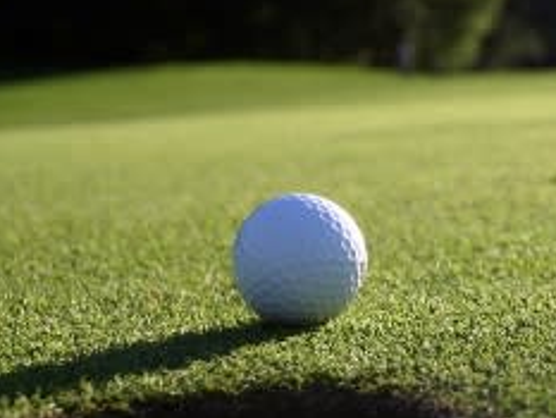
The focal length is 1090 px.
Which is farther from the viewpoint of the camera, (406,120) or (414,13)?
(414,13)

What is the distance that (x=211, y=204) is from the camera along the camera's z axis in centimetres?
431

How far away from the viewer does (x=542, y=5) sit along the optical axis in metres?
63.5

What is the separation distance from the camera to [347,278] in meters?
2.29

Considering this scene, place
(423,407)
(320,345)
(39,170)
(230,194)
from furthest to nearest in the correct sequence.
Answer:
(39,170) → (230,194) → (320,345) → (423,407)

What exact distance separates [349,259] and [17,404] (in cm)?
74

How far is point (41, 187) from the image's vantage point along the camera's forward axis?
535 cm

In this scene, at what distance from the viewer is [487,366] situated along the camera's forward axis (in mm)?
1821

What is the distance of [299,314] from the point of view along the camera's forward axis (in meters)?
2.24

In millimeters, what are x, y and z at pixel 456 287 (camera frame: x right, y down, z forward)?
(410, 181, 2466)

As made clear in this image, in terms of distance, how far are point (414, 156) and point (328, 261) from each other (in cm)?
356

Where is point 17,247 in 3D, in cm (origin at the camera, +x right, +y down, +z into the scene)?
(-79, 12, 353)

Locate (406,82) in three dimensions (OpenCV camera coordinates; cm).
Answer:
(256, -251, 2139)

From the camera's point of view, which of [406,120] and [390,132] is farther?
[406,120]

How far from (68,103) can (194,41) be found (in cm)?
2133

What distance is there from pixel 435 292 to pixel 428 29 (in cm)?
4404

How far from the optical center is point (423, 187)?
4382 millimetres

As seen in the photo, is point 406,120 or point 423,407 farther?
point 406,120

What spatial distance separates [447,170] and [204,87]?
15556mm

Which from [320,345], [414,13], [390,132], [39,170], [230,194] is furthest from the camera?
[414,13]

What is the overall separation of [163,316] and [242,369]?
501 millimetres

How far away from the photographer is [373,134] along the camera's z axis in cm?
770

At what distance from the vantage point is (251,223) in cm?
240
